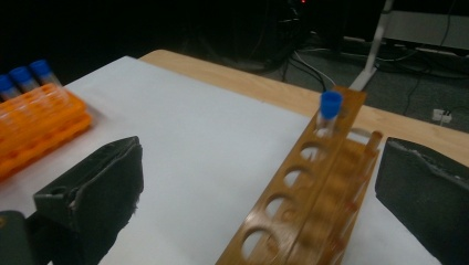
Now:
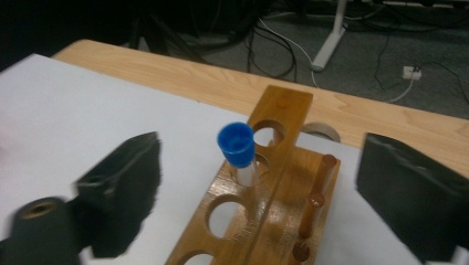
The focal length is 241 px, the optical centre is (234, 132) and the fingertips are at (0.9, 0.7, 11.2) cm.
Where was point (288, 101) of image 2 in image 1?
[350, 94]
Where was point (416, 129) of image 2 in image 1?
[441, 141]
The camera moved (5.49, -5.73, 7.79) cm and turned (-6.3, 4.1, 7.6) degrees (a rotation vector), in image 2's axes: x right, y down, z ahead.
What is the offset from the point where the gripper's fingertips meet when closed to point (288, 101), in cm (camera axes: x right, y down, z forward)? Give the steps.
Same point in image 1: (350, 94)
Lens distortion: small
Corrected for the turn = (350, 94) rotated by (6.3, -4.1, -7.6) degrees = (325, 54)
Disparity in y = 54 - 101 = -47 px
Pixels from centre = 54 - 132 = -78 px
Depth = (focal length * move down - pixels from centre * move ahead) / disparity = (241 * (-5.73) - (-78) * 7.79) / (-47) = (-1380.93 - (-607.62)) / (-47) = -773.31 / (-47) = 16.5 cm
Right of the camera = (x - centre x) * depth / focal length = (288 - 234) * 16.5 / 241 = 3.7 cm
Down from the camera = (y - centre y) * depth / focal length = (101 - 132) * 16.5 / 241 = -2.1 cm
From the fingertips = (right, down, depth) - fingertips = (3.7, -2.1, 16.5) - (0.9, 0.7, 11.2) = (2.8, -2.8, 5.3) cm
Between the fingers? no
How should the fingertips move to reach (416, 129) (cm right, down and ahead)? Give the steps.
Same point in image 1: (441, 141)
Lens distortion: small
Corrected for the turn = (441, 141) rotated by (6.3, -4.1, -7.6) degrees = (412, 90)
Disparity in y = 90 - 129 = -39 px
Pixels from centre = 90 - 132 = -42 px
Depth = (focal length * move down - pixels from centre * move ahead) / disparity = (241 * (-5.73) - (-42) * 7.79) / (-39) = (-1380.93 - (-327.18)) / (-39) = -1053.75 / (-39) = 27.0 cm
Right of the camera ≈ 20.7 cm
Down from the camera ≈ -0.3 cm
From the fingertips = (right, down, depth) - fingertips = (20.7, -0.3, 27.0) - (0.9, 0.7, 11.2) = (19.8, -1.0, 15.8) cm
Between the fingers? no
